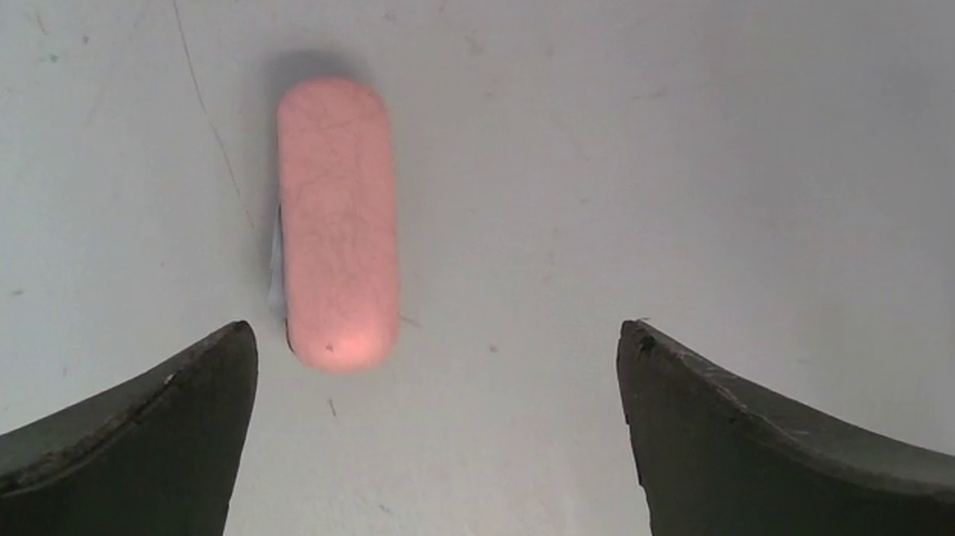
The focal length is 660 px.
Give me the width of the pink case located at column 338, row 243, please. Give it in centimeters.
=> 6.5 cm
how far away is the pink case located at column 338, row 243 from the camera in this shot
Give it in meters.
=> 0.350 m
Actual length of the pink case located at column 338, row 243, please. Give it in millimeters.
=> 161 mm
